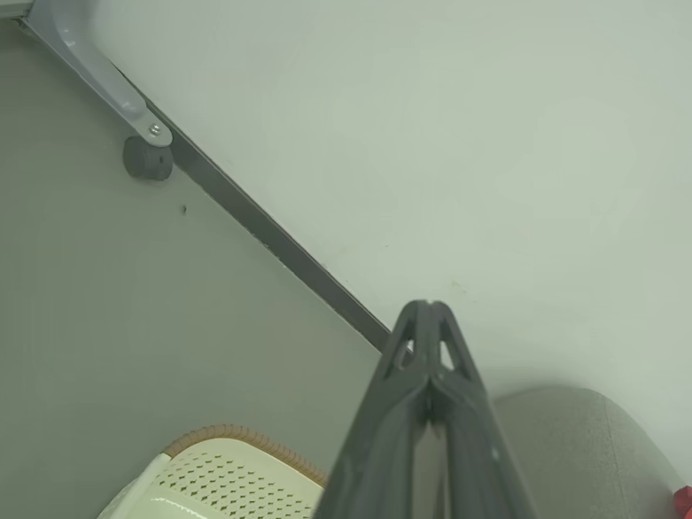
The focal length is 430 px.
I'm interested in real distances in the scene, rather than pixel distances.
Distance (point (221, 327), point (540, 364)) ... 518mm.
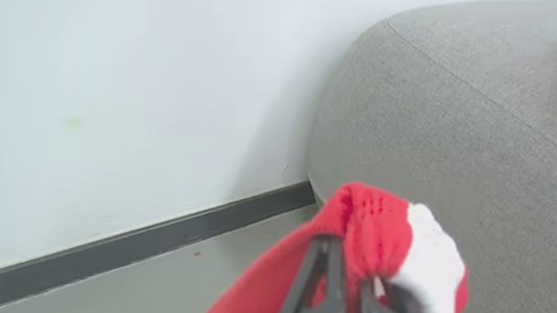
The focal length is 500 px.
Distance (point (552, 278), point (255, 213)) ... 415mm.
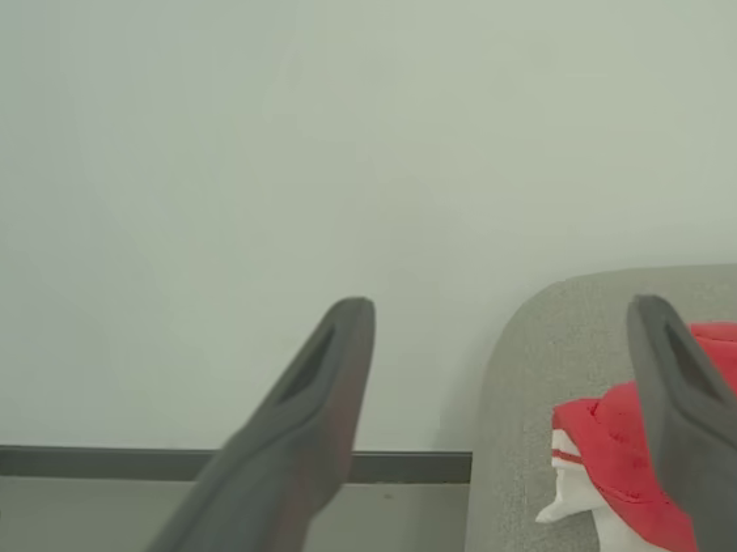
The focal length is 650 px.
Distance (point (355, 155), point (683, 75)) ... 273mm.
